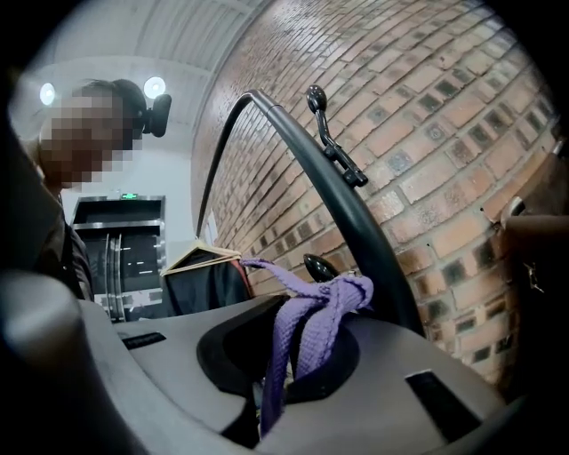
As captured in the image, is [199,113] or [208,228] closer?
[208,228]

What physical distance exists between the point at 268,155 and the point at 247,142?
0.833 feet

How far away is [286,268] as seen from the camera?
18.40 inches

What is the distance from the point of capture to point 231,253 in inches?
28.35

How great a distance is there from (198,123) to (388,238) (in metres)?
4.627

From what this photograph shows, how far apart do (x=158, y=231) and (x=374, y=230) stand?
3031 millimetres

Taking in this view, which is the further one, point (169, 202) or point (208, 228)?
point (169, 202)

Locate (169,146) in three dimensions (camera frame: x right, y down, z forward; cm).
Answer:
(-336.0, -239.3, 285.3)

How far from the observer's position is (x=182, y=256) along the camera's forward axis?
63.4cm

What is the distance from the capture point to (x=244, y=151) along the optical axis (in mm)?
677

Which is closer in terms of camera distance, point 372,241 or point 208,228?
point 372,241

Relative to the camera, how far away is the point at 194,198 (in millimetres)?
2190

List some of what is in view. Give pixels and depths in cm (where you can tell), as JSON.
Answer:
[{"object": "coat rack", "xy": [356, 209], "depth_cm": 8.8}, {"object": "hanger", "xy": [200, 257]}, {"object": "rounded black hook knob", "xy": [319, 264], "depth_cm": 11.4}]

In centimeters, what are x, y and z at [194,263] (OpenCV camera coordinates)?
(-49.9, 19.8, 65.3)

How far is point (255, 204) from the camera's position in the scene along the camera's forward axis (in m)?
0.602

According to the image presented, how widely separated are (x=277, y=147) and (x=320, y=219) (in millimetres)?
336

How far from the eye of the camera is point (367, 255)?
80 millimetres

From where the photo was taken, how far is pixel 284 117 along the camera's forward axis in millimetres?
137
